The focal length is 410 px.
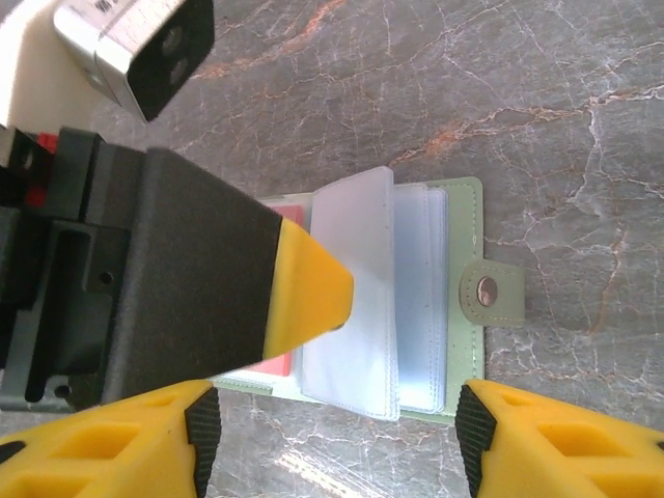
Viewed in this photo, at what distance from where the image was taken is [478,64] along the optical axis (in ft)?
0.62

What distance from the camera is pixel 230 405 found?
0.22m

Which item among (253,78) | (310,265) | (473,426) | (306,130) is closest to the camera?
(473,426)

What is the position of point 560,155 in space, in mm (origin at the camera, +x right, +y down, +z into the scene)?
(93, -38, 167)

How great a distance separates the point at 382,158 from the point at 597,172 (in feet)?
0.30

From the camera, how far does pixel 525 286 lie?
164 millimetres

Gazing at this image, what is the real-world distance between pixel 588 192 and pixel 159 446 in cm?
16.9

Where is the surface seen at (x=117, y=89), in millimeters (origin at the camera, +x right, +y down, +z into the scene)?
(-68, -49, 126)

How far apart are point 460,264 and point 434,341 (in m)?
0.04

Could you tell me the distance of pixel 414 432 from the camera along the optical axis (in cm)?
17.4

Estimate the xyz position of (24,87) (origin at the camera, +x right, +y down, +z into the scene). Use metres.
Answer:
(-0.082, -0.041, 0.105)

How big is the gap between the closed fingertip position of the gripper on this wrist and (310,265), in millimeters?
34

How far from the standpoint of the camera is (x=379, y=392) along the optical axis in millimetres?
156

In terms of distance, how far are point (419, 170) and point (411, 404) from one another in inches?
4.14

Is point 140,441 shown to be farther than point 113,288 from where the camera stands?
No

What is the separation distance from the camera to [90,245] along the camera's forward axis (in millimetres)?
92

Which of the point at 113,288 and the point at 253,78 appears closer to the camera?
the point at 113,288

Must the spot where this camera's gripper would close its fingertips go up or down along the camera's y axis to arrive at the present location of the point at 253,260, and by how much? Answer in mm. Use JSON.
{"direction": "up", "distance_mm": 31}

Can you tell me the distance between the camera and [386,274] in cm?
15.7

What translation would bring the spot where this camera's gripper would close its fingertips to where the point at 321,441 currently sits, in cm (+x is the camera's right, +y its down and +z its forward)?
(-0.8, 5.8, 9.8)

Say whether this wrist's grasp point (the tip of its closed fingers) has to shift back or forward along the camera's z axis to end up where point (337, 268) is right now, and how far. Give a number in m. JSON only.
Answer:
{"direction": "forward", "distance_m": 0.027}

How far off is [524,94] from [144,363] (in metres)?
0.18

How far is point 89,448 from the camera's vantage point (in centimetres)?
7.0

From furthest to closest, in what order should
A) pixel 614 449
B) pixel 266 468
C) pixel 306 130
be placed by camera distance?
pixel 306 130, pixel 266 468, pixel 614 449

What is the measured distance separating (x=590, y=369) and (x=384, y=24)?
0.623 ft

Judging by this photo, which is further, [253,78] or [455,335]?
[253,78]

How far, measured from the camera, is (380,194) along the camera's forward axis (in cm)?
16.2
